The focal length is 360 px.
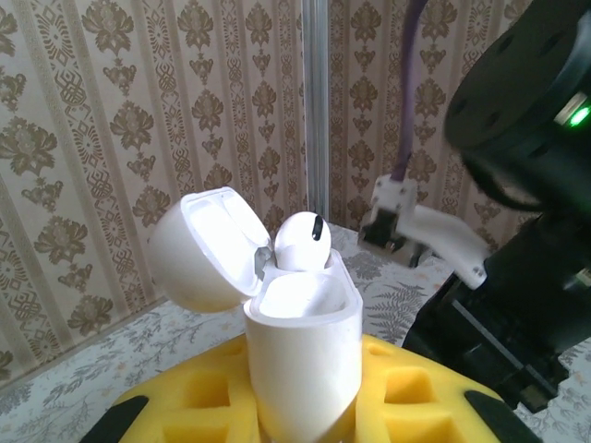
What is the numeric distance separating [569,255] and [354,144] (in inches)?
27.51

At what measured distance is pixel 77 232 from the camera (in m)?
0.53

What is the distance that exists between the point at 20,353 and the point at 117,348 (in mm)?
129

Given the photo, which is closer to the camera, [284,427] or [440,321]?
[284,427]

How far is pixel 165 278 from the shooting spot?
0.06 metres

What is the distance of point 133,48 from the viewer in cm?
51.9

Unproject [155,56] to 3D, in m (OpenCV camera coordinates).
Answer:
(-0.219, -0.253, 0.546)

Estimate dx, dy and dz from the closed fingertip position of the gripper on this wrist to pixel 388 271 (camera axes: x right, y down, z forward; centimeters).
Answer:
(16.8, 6.0, 58.7)

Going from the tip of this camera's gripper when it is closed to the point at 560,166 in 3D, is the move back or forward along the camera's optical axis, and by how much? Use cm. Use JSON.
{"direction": "forward", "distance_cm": 2.7}

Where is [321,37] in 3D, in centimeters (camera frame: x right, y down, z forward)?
(4.9, -39.4, 76.3)

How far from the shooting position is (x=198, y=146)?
25.44 inches

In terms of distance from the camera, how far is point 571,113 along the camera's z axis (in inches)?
4.35

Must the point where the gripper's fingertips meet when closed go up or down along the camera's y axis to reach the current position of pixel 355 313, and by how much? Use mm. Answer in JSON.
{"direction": "up", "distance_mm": 18}

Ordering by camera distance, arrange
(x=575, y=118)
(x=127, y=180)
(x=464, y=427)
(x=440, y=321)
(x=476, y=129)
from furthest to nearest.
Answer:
(x=127, y=180) → (x=440, y=321) → (x=476, y=129) → (x=575, y=118) → (x=464, y=427)

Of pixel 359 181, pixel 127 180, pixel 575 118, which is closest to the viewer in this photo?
pixel 575 118

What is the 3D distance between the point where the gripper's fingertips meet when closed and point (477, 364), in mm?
114

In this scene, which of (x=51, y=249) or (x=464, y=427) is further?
(x=51, y=249)

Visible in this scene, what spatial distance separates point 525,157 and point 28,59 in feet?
1.77

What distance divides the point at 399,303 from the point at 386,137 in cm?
35.7

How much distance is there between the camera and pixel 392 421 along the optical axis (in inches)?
2.25

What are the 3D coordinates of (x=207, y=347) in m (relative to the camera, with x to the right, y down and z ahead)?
(-0.135, 0.185, 0.530)

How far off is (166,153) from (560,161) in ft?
1.91

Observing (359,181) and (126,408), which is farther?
(359,181)

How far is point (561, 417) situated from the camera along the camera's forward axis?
0.41 m

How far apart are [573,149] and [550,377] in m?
0.11

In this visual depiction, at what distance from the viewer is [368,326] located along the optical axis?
556 mm

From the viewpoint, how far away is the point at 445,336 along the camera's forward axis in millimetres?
184
